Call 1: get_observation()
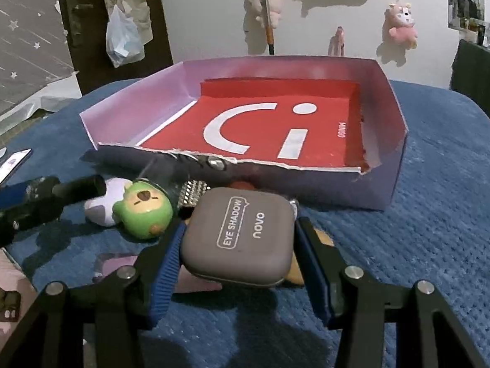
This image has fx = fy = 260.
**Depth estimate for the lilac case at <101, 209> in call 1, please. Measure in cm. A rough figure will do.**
Roughly 19 centimetres.

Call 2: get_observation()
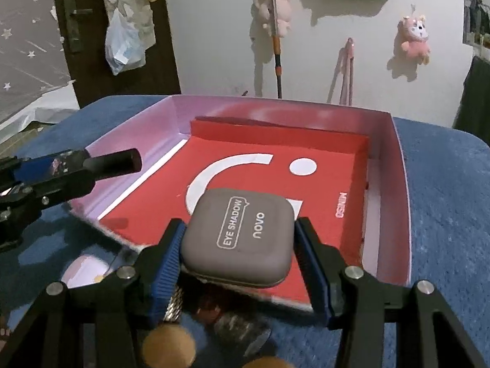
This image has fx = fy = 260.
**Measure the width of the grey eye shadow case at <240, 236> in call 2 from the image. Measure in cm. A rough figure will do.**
I'd put it at 5 centimetres.

